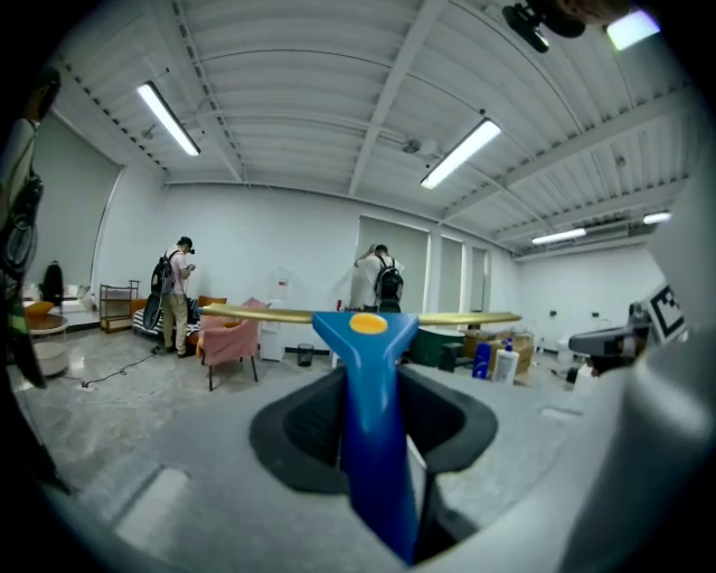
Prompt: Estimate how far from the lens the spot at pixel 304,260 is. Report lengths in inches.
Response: 101.0

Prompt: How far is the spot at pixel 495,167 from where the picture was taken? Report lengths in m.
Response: 1.606

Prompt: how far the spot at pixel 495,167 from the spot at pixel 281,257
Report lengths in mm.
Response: 3309

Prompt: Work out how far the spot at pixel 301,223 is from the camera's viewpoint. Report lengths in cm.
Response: 256.4

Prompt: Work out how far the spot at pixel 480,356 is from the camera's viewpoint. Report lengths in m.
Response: 0.539

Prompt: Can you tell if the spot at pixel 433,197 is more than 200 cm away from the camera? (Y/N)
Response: Y

